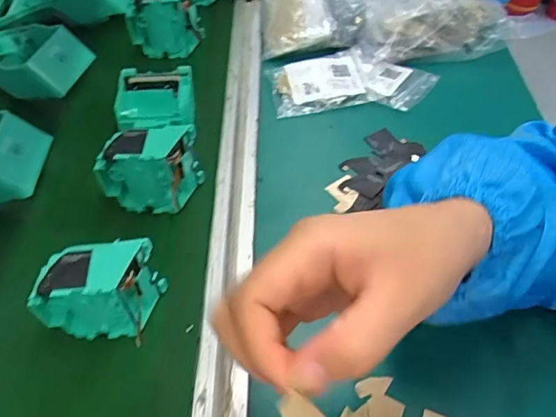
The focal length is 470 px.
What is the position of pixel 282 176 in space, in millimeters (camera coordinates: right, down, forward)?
(5, -31, 451)

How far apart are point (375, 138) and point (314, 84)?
0.09m

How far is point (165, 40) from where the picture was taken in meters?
0.56

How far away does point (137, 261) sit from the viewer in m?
0.33

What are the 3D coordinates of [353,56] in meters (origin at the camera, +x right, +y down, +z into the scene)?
(0.087, -0.175, 0.540)

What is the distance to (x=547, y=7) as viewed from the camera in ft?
6.14

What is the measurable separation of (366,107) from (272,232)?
0.19 m

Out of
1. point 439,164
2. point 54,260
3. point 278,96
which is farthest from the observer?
point 278,96

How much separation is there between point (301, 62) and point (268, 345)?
1.363ft

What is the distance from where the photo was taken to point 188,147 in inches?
15.95

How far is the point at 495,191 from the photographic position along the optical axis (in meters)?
0.24

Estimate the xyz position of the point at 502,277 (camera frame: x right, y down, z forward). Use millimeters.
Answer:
(119, 37, 248)

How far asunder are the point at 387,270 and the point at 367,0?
0.47 m

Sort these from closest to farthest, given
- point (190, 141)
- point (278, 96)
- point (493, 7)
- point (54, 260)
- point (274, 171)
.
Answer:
1. point (54, 260)
2. point (190, 141)
3. point (274, 171)
4. point (278, 96)
5. point (493, 7)

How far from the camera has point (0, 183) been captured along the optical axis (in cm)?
40.0

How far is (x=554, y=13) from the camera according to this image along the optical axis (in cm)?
188.7

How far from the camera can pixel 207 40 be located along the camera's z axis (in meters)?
0.58

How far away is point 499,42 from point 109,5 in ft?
1.55

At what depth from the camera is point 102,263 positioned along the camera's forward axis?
31.5cm

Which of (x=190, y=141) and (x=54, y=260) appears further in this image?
(x=190, y=141)

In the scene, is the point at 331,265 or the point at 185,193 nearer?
the point at 331,265

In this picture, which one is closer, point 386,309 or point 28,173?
point 386,309

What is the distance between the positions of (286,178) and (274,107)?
99 mm
